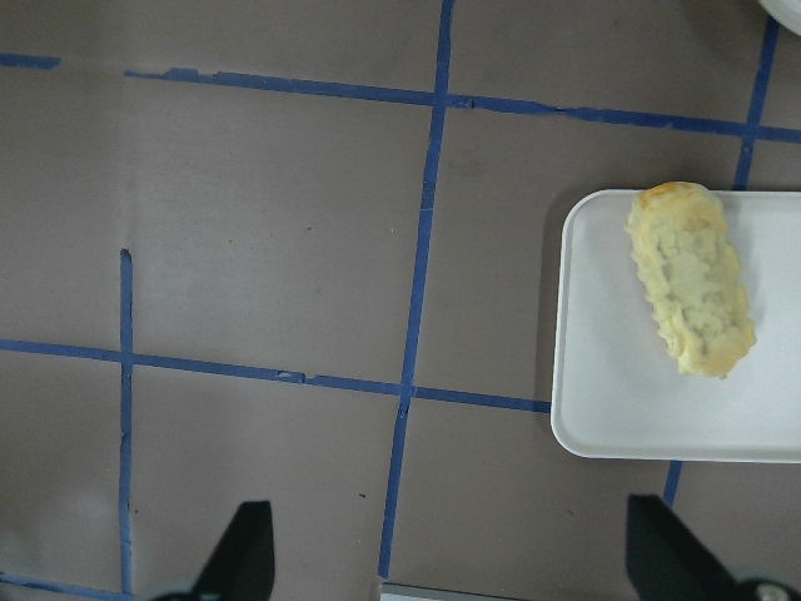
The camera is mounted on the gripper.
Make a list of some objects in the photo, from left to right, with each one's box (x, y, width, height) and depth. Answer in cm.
white plate: [551, 190, 250, 272]; 48.0 cm
yellow bread loaf: [626, 182, 130, 196]; 41.6 cm

